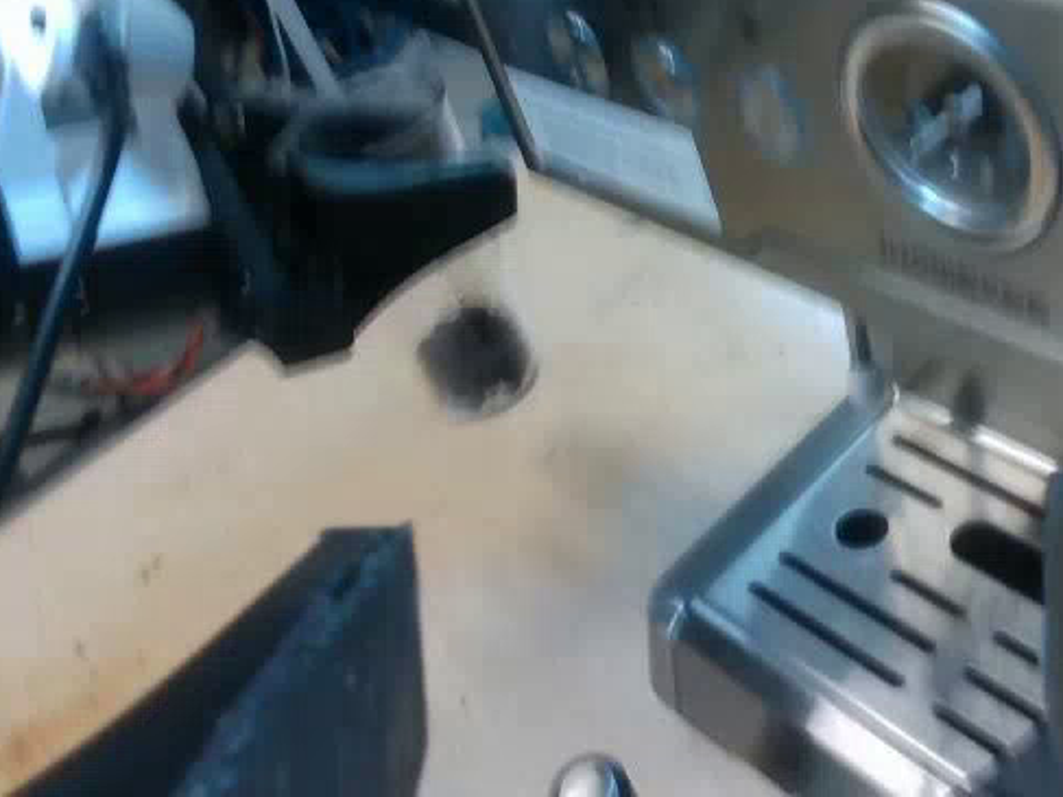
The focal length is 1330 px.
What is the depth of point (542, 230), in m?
0.746
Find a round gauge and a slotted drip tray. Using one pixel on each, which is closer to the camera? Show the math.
Round gauge: pixel (941, 114), depth ~ 22.8 cm
Slotted drip tray: pixel (850, 627), depth ~ 43.3 cm
Depths: 22.8 < 43.3
Answer: round gauge
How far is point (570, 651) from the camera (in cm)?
52.4
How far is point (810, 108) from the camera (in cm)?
25.0
